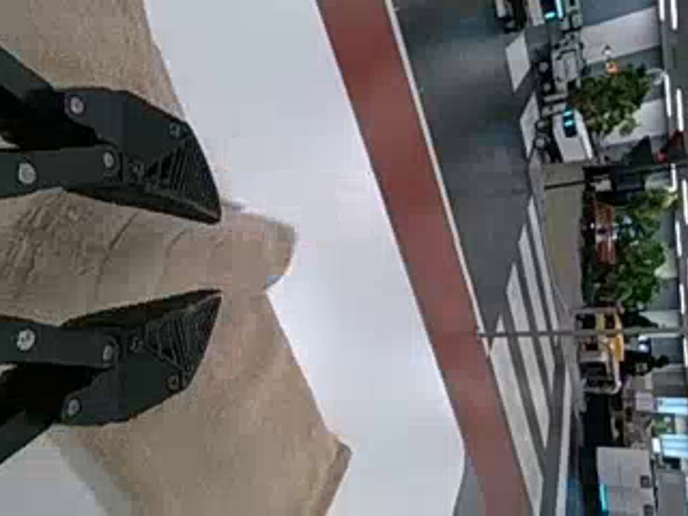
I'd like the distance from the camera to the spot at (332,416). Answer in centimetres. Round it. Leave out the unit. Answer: 47
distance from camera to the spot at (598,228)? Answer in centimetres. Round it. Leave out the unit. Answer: 1089
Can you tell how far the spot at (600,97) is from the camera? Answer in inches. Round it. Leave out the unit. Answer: 299
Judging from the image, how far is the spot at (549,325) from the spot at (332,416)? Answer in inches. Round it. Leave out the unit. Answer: 247
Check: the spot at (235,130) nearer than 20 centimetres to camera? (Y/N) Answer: N
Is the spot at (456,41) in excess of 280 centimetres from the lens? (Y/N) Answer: Y
